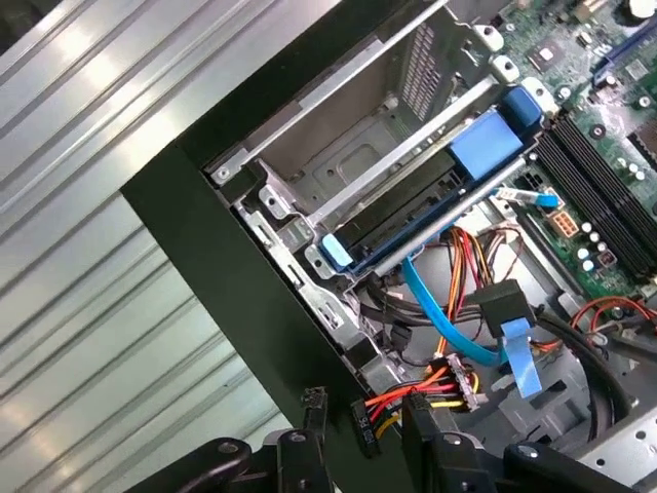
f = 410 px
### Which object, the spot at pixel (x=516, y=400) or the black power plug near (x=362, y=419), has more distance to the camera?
The spot at pixel (x=516, y=400).

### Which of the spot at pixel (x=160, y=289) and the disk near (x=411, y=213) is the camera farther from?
The spot at pixel (x=160, y=289).

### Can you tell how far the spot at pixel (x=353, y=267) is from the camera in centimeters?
19.3 cm.

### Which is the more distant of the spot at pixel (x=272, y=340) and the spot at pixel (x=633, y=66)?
The spot at pixel (x=633, y=66).

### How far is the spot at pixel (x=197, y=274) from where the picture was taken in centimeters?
17.8 cm.

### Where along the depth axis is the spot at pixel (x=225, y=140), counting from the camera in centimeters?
17.6 cm.

